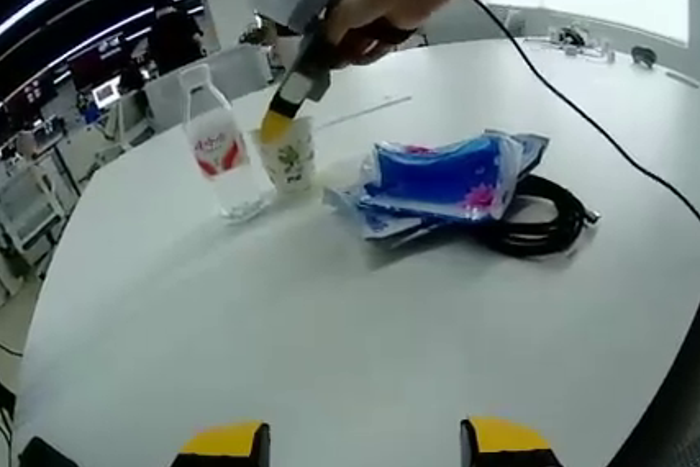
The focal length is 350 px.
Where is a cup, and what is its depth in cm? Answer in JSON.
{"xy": [286, 159], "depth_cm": 34.2}
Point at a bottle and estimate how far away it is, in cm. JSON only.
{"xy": [213, 131], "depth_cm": 28.9}
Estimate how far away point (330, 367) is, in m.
0.21
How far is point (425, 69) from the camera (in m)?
0.79
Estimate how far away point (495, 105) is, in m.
0.52
